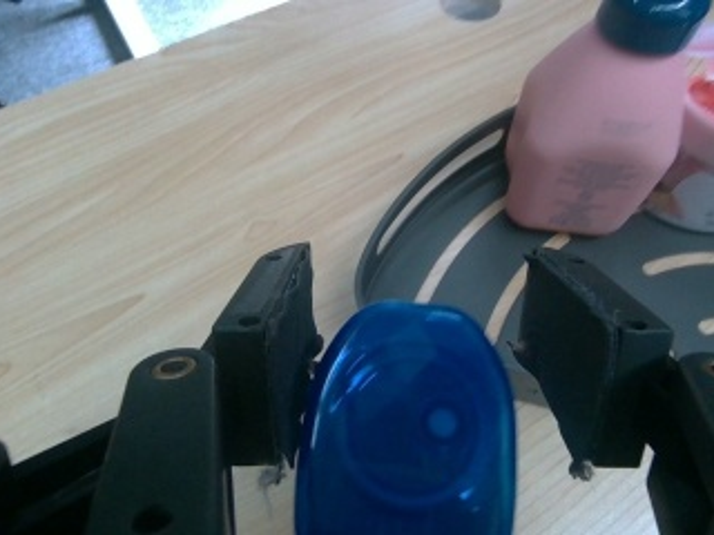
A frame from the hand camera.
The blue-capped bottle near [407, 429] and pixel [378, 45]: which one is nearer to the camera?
blue-capped bottle near [407, 429]

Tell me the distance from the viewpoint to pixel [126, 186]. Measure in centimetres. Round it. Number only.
31

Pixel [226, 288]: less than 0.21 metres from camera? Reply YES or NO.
NO.

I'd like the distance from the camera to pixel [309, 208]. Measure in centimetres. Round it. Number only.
30

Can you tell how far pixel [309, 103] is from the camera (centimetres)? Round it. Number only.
34

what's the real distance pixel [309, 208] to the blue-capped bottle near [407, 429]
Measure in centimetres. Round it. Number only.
23

